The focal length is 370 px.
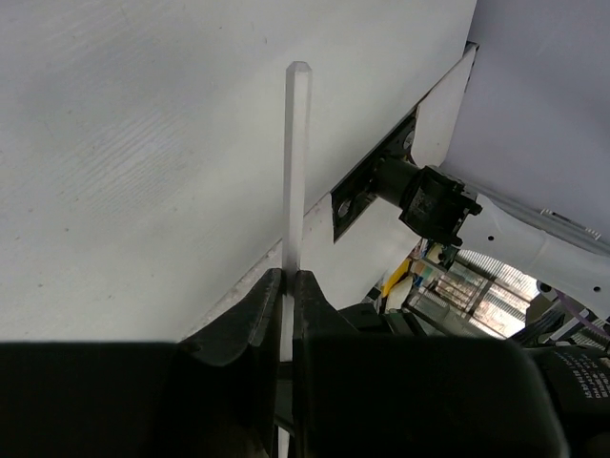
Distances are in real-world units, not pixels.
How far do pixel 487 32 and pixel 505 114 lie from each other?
0.148 meters

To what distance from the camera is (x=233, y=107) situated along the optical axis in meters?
0.274

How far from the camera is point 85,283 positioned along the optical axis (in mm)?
253

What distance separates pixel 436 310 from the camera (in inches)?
145.57

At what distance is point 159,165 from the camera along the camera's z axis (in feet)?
0.818

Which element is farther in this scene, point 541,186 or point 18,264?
point 541,186

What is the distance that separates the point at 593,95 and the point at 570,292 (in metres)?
0.340

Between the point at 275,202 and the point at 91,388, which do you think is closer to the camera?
the point at 91,388

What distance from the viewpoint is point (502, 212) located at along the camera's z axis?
0.464 m

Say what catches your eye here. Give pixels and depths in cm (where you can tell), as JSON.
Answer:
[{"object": "counter", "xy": [114, 143], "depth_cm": 21.6}, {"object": "clear chopstick", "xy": [296, 161]}]

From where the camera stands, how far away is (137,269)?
11.17 inches

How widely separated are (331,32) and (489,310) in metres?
3.741

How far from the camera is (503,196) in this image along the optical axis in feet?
2.608

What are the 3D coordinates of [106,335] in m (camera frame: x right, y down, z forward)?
(-0.155, 0.080, 0.294)

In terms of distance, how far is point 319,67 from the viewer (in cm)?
32.7

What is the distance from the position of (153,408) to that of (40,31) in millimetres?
191

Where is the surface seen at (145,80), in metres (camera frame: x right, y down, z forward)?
(-0.089, -0.088, 0.211)

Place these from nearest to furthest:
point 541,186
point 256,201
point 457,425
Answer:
point 457,425
point 256,201
point 541,186
